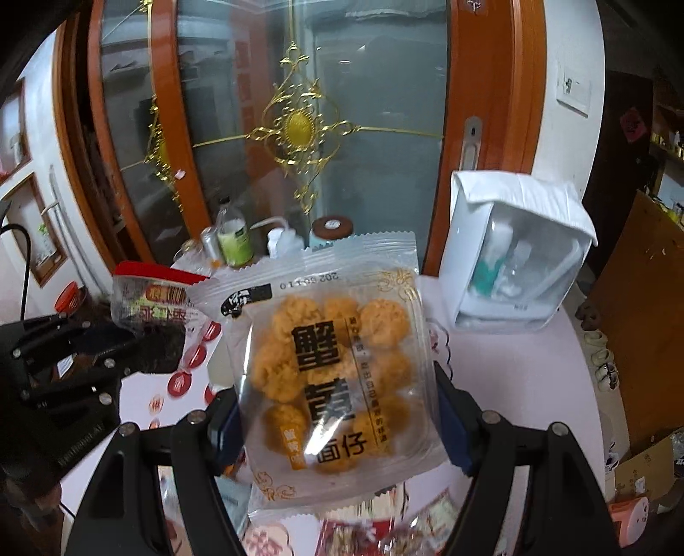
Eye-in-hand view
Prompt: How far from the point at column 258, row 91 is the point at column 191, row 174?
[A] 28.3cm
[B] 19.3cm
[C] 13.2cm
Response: A

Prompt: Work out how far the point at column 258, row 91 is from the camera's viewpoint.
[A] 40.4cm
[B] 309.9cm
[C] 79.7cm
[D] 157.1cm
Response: A

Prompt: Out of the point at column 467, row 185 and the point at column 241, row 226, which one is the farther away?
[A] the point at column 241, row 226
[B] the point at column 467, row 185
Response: A

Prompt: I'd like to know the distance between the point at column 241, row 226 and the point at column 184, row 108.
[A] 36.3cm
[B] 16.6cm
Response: A

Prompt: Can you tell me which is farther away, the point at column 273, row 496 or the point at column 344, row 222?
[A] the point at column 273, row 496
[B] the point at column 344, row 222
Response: B

